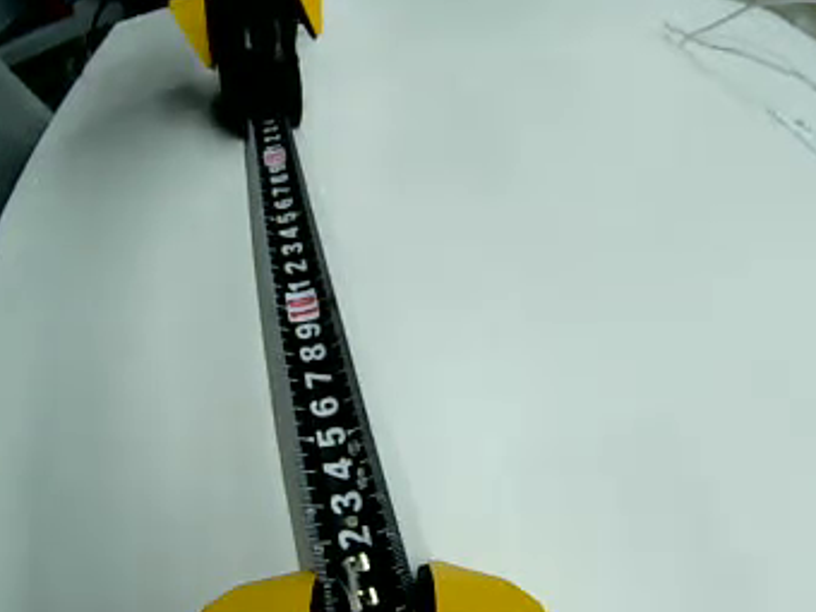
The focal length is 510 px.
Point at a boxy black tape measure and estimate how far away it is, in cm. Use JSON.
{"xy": [337, 488], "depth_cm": 13.4}
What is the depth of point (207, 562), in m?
0.127
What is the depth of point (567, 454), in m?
0.142
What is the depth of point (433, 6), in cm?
37.9
